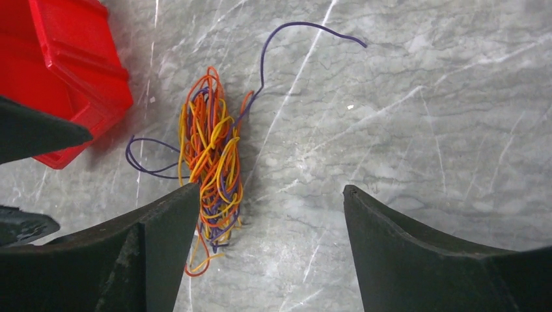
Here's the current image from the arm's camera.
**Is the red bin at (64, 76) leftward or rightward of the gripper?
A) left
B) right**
A

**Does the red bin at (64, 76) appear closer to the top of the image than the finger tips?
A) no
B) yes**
B

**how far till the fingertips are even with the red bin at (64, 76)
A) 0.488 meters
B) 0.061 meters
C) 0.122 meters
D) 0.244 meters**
C

